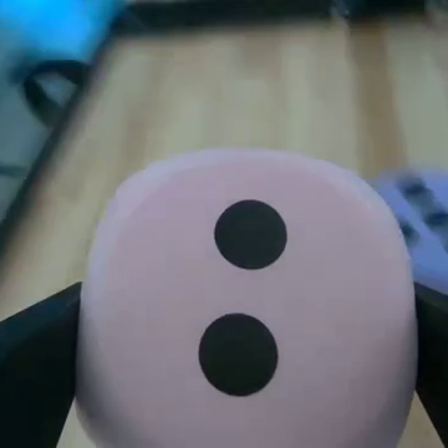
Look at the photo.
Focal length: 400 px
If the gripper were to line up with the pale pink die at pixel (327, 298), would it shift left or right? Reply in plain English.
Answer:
Right, no doubt.
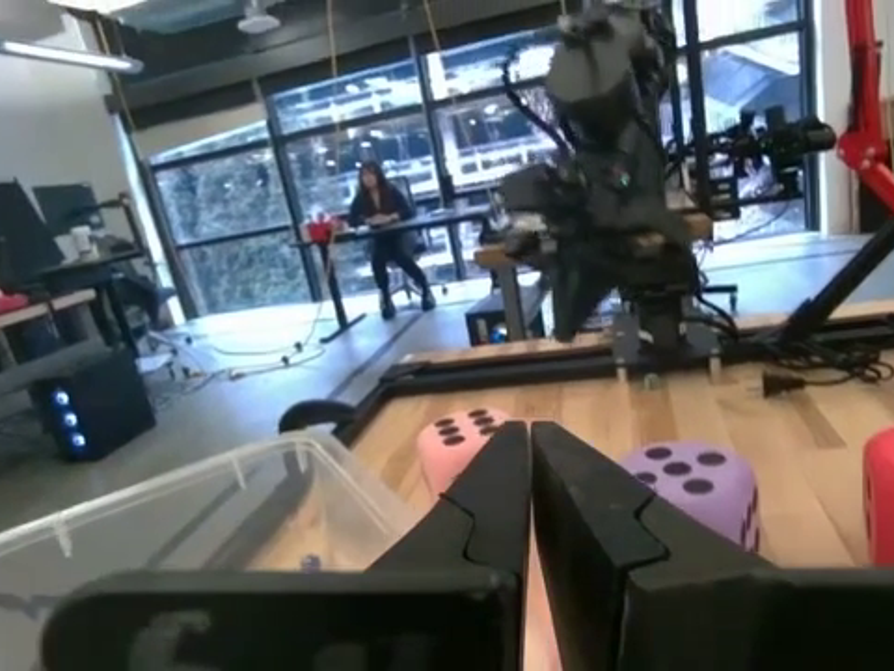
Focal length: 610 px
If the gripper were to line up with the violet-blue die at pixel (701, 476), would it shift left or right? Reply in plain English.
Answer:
Right, no doubt.
